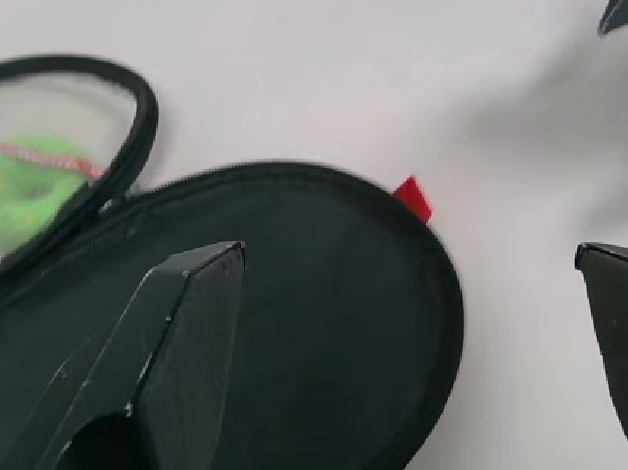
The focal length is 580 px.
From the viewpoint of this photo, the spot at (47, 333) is 23 cm away.
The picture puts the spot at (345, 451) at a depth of 19 cm.
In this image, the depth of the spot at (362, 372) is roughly 21 cm.
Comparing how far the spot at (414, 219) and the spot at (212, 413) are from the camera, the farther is the spot at (414, 219).
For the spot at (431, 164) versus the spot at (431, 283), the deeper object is the spot at (431, 164).
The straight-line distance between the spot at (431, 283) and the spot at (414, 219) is 3 cm.
